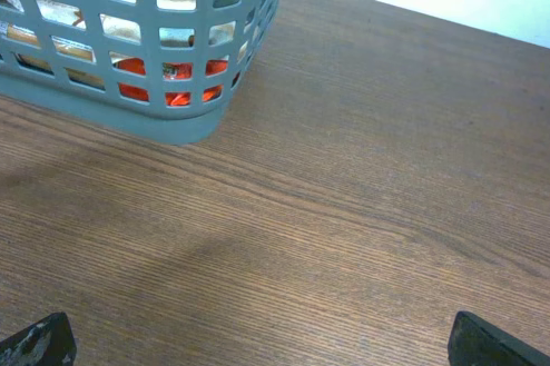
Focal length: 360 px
Before grasping the basket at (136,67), what lateral and vertical alignment move is needed? 8.2 cm to the left, 5.3 cm up
What is the forward (approach-axis) distance from the jaw tips to the basket? About 16.7 cm
